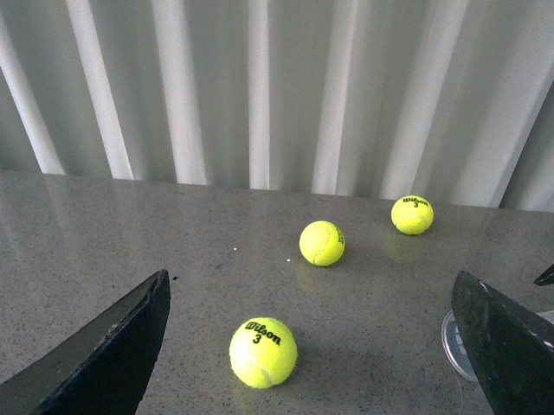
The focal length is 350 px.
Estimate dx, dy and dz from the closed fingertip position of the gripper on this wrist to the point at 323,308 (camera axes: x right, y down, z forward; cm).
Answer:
(5.2, 10.3, 34.8)

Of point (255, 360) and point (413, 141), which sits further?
point (413, 141)

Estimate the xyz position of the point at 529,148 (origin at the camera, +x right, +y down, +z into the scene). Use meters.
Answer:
(0.478, -0.122, 0.648)

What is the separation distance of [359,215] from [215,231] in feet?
0.89

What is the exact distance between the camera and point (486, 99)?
0.60 m

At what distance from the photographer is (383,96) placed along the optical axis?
0.61 meters

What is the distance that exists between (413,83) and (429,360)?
1.459 ft

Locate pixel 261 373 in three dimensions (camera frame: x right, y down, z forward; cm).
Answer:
(-1.4, 14.9, 31.8)

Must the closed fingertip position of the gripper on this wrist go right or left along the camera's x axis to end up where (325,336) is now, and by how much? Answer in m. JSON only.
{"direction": "right", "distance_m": 0.049}

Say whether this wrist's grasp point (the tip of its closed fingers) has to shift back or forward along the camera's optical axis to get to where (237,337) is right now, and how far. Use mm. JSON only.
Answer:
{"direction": "forward", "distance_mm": 236}

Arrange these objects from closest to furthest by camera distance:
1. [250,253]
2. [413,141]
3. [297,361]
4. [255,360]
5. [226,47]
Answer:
1. [255,360]
2. [297,361]
3. [250,253]
4. [226,47]
5. [413,141]

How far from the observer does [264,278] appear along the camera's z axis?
49.1 cm

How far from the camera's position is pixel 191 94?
630 mm

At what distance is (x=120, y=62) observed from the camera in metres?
0.61

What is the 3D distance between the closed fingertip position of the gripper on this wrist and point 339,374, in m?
0.31

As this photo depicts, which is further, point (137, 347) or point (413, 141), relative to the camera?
point (413, 141)

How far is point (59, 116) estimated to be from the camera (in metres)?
0.71

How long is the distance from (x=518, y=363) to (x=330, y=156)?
24.17 inches

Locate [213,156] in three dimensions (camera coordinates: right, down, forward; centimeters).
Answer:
(-12.9, -11.5, 70.5)

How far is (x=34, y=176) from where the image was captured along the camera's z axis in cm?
73.1

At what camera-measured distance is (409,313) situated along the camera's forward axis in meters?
0.45

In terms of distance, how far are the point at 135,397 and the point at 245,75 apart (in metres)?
0.60

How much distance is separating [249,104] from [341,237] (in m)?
0.31

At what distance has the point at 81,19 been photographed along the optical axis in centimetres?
56.7

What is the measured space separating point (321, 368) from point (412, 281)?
0.21 m

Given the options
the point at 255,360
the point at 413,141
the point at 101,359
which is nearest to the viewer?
the point at 101,359

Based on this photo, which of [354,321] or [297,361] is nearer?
[297,361]
